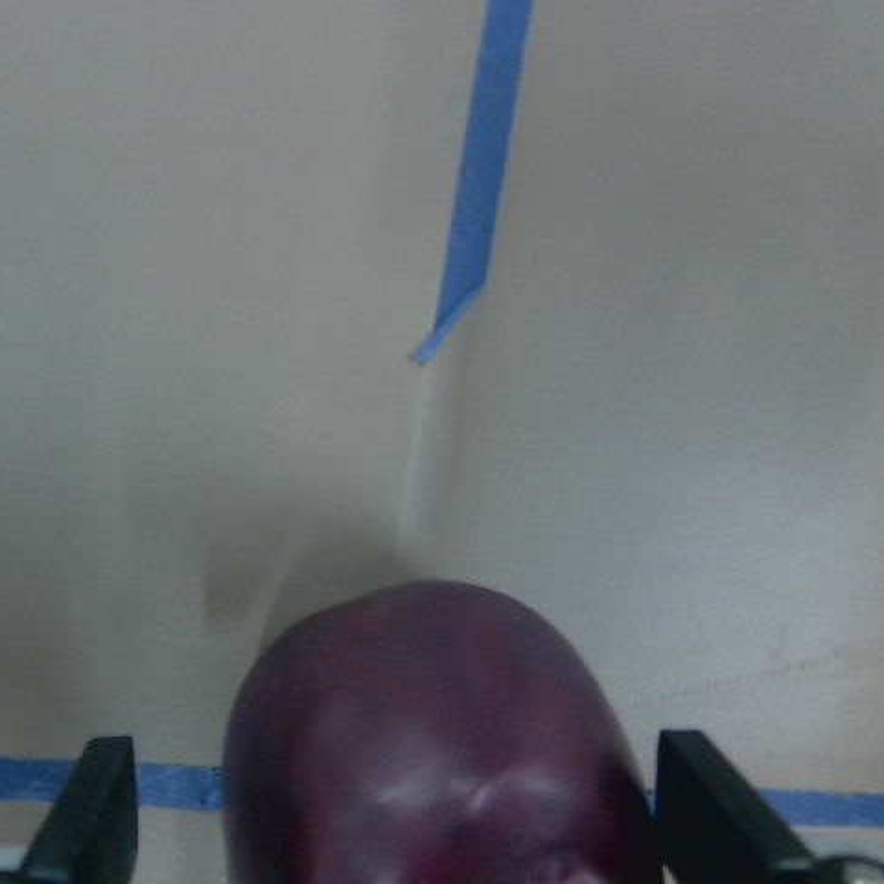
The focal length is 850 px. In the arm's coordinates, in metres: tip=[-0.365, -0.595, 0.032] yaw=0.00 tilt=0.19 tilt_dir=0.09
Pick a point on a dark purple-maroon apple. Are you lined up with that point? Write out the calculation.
Dark purple-maroon apple: pixel (439, 739)
Going straight down, the gripper lands at: (389, 751)
Error right in the image ≈ 0.003 m
Error up in the image ≈ 0.012 m
Image right, in the arm's axes = (cos(yaw), sin(yaw)) = (cos(0.00), sin(0.00)) = (1.000, 0.000)
Image up, in the arm's axes = (-sin(yaw), cos(yaw)) = (0.000, 1.000)
Move = error right × image right + error up × image up = 0.003 × (1.000, 0.000) + 0.012 × (0.000, 1.000) = (0.003, 0.012) m
Goal = tip + move = (-0.365, -0.595) + (0.003, 0.012) = (-0.362, -0.583) m
Distance to move = √(0.003² + 0.012²) = 0.012 m
Lined up (within 0.02 m)? 0.012 < 0.02, so yes
